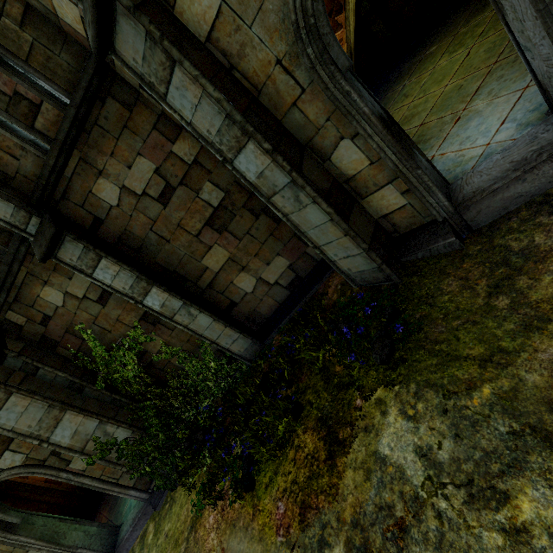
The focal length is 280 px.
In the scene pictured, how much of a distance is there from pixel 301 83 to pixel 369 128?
3.37 ft

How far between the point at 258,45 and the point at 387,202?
2774 mm

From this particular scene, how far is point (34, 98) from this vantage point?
195 inches

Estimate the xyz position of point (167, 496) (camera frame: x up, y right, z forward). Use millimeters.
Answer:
(-5918, -2942, 7441)

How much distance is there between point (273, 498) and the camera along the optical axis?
14.2 feet

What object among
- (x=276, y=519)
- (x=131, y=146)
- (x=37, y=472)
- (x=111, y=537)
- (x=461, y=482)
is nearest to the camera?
(x=461, y=482)

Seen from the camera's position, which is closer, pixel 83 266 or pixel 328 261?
pixel 328 261

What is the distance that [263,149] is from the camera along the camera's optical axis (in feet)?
12.1

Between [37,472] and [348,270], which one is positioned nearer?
[348,270]

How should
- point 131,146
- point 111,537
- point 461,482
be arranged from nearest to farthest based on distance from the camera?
point 461,482 → point 131,146 → point 111,537

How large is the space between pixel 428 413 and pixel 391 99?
947cm

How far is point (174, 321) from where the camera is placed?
21.4ft

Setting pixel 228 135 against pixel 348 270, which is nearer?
pixel 228 135

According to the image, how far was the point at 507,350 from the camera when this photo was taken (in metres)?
3.01

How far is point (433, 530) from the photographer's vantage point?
8.59ft

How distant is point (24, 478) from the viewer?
11375 millimetres

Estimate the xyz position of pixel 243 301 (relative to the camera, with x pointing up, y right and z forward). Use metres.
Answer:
(-0.64, -0.84, 6.97)

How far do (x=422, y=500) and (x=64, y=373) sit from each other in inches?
316

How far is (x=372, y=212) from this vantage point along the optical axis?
4656mm

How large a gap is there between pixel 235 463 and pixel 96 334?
479 cm

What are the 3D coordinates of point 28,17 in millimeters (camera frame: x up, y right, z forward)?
(4182, -4015, 4469)

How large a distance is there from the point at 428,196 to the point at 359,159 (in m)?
1.15

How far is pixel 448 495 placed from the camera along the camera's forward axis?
267cm
